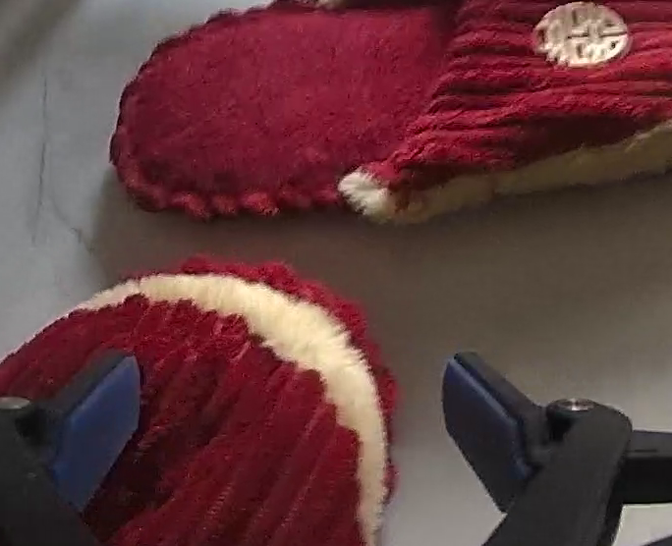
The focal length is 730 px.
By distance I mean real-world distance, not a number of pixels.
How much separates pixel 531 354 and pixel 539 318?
0.048 feet

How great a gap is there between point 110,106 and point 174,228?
0.338 ft

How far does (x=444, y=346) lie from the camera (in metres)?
0.261

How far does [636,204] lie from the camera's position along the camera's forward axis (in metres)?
0.277

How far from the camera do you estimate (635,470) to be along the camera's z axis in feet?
0.290

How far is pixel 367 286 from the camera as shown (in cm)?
28.0

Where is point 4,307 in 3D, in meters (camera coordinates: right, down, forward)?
(-0.148, 0.018, 0.307)

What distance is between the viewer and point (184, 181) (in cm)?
29.8

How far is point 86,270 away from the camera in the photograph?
0.311 metres

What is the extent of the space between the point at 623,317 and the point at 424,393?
0.253 ft

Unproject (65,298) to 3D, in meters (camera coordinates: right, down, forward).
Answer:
(-0.117, 0.012, 0.304)

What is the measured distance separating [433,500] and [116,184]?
0.682ft

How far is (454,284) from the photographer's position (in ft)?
0.901

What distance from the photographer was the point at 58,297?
1.002 ft

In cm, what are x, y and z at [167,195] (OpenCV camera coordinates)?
(-7.1, -3.2, 30.2)

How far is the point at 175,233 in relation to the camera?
31.2 centimetres

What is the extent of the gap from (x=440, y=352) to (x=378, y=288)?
37 mm
